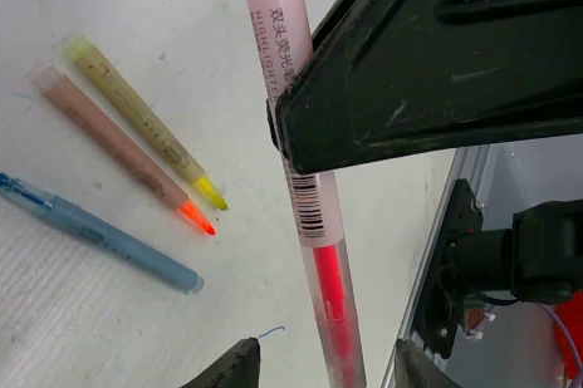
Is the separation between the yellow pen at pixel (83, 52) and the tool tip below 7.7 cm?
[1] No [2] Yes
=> [1]
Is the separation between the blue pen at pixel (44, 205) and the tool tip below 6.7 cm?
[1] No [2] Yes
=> [1]
